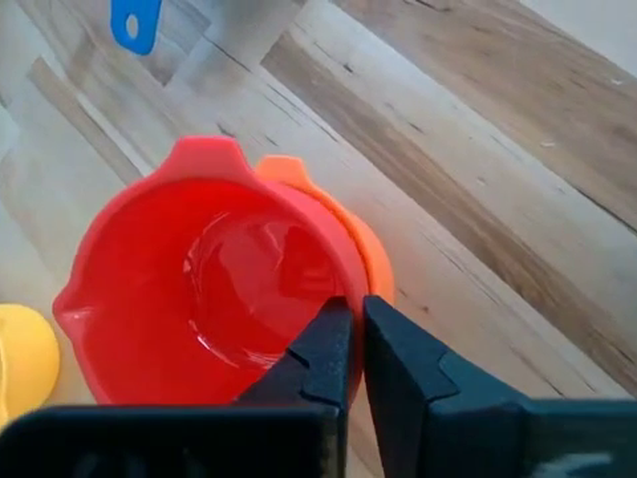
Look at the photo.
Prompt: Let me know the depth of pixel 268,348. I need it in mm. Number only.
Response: 143

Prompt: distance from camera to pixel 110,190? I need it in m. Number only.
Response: 0.248

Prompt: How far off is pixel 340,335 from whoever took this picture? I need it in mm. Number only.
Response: 81

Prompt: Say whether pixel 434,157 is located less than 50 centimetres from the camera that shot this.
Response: Yes

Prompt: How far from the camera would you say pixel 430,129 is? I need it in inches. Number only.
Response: 7.3

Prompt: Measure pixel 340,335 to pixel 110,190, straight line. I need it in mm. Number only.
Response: 213

